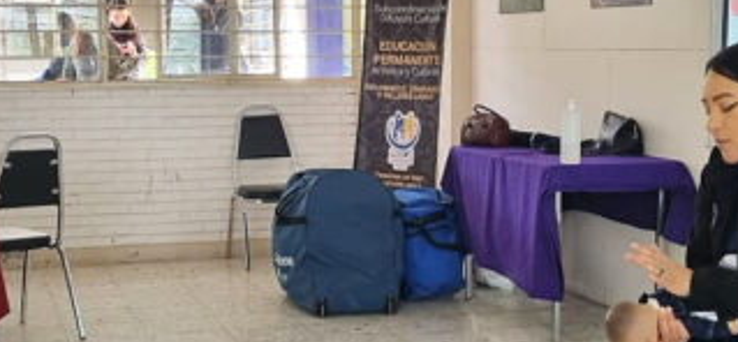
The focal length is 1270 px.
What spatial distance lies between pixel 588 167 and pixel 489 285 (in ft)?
4.43

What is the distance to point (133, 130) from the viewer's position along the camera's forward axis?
7127 mm

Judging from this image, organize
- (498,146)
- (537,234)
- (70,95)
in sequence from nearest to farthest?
(537,234) < (498,146) < (70,95)

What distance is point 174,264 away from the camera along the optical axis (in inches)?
278

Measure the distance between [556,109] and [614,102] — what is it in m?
0.56

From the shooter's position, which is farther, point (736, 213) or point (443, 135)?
point (443, 135)

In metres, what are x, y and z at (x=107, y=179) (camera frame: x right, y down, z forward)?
(-1.46, 0.05, 7.10)

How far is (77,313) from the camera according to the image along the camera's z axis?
517 centimetres

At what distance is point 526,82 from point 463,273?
1.16 meters

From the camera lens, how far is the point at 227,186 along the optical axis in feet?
24.0

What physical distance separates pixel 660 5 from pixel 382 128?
75.7 inches

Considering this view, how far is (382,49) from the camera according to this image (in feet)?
22.1

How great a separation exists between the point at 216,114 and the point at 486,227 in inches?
88.3

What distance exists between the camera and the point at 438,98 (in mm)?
6546

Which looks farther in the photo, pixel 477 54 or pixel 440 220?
pixel 477 54

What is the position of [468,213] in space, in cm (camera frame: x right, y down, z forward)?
(46, 20, 579)

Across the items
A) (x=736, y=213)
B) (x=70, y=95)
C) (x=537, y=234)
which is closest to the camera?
(x=736, y=213)

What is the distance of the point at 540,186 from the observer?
4944 millimetres

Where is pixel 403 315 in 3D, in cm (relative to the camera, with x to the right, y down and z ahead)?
(15, 64, 555)

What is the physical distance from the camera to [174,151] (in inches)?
283

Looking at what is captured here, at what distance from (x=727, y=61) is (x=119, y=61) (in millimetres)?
5259

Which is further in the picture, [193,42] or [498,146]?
[193,42]

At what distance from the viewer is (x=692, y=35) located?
4967 millimetres
